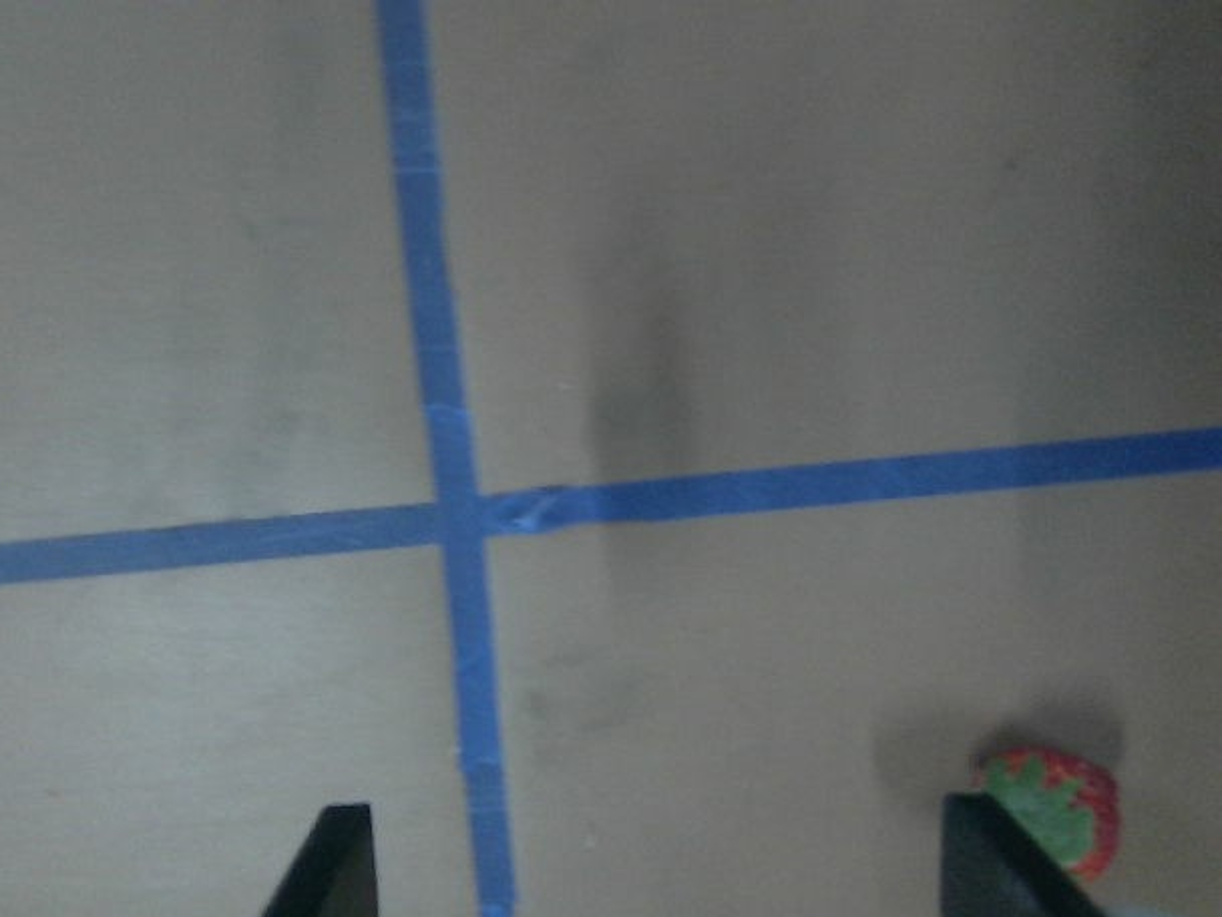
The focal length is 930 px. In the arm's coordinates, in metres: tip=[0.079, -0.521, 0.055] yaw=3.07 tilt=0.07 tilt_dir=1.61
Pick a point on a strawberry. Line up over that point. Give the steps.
Strawberry: pixel (1058, 795)
Where the gripper would land: (632, 679)
Offset right in the picture ≈ 0.093 m
Offset up in the picture ≈ -0.019 m
Picture right, in the arm's axes = (cos(yaw), sin(yaw)) = (cos(3.07), sin(3.07)) = (-0.997, 0.072)
Picture up, in the arm's axes = (-sin(yaw), cos(yaw)) = (-0.072, -0.997)
Move = offset right × picture right + offset up × picture up = 0.093 × (-0.997, 0.072) + (-0.019) × (-0.072, -0.997) = (-0.091, 0.026) m
Goal = tip + move = (0.079, -0.521) + (-0.091, 0.026) = (-0.012, -0.495) m
Distance to move = √((-0.091)² + 0.026²) = 0.095 m
Lined up before moving (within 0.02 m)? 0.095 ≥ 0.02, so no
